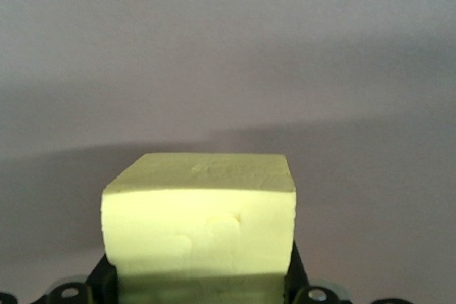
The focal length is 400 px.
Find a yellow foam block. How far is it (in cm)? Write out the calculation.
Location: (198, 226)
Edge pixels: (107, 256), (289, 256)
Size in pixels = 289 - 107 = 182 px
True size: about 5.9 cm
Depth = focal length * true size / size in pixels = 400 * 5.9 / 182 = 13.0 cm
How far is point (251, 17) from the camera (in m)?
0.246
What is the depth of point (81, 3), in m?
0.231
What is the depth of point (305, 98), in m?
0.263
